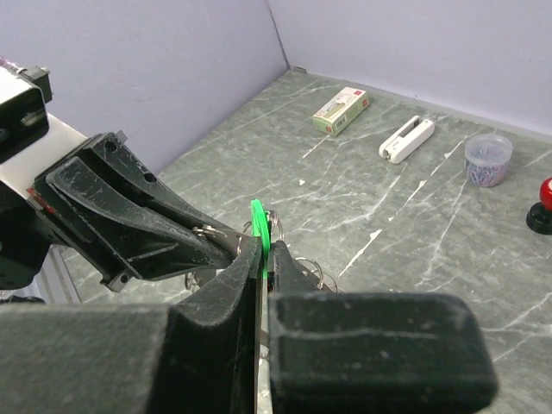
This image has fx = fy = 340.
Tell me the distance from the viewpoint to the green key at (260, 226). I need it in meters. 0.13m
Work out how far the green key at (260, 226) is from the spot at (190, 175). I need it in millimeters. 651mm
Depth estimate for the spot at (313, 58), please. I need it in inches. 33in
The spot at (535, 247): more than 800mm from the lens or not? nope
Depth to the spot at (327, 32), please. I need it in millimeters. 746mm
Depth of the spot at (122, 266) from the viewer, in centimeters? 25cm
